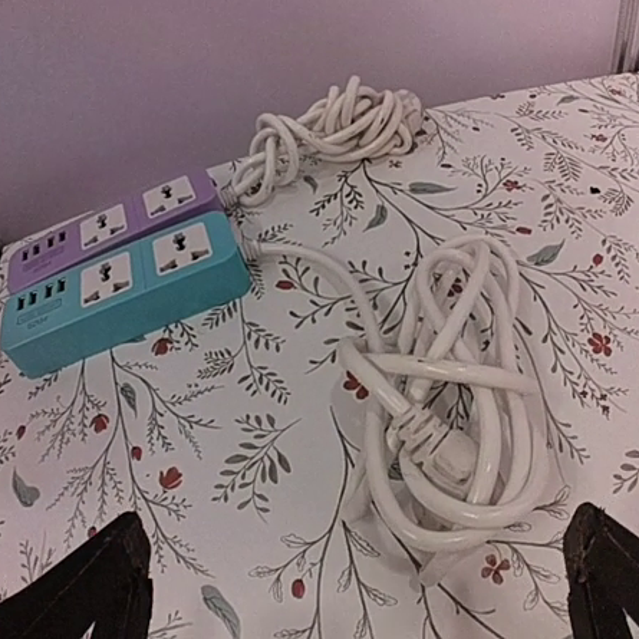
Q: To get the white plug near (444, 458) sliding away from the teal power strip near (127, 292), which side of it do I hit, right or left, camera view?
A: left
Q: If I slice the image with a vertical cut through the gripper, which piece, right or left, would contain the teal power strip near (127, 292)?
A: left
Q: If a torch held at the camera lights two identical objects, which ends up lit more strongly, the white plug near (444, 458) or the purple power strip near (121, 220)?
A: the white plug
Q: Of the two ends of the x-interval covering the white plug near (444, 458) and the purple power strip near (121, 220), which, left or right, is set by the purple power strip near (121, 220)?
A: left
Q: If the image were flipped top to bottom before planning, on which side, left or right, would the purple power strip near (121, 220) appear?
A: left
